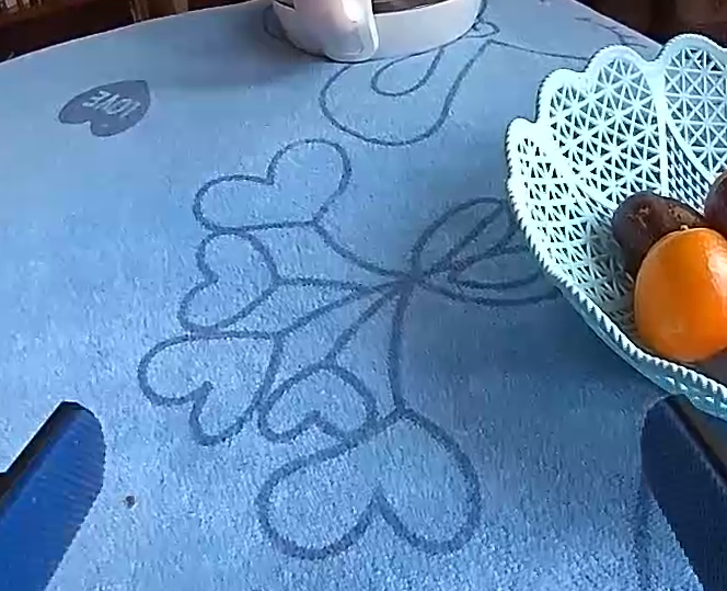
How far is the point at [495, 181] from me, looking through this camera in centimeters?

I'd estimate 29.1 centimeters.

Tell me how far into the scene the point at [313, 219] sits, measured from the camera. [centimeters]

Close to 28.3 centimeters.

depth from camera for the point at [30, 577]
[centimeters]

8.4 centimeters.

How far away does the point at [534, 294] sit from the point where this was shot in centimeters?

The camera is 24.0 centimeters from the point at [534, 294].

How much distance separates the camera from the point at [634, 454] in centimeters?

18.6 centimeters from the camera.

